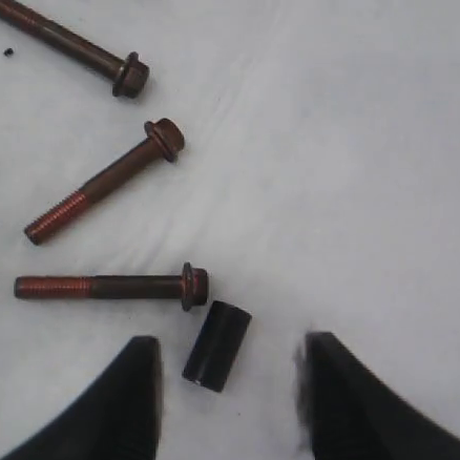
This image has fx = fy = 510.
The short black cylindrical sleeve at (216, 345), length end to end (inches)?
The object referred to as the short black cylindrical sleeve at (216, 345) is roughly 1.3 in long.
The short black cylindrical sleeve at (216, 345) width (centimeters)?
The real-world width of the short black cylindrical sleeve at (216, 345) is close to 1.7 cm.
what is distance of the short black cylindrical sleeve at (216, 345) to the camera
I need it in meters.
The camera sees the short black cylindrical sleeve at (216, 345) at a depth of 0.209 m.
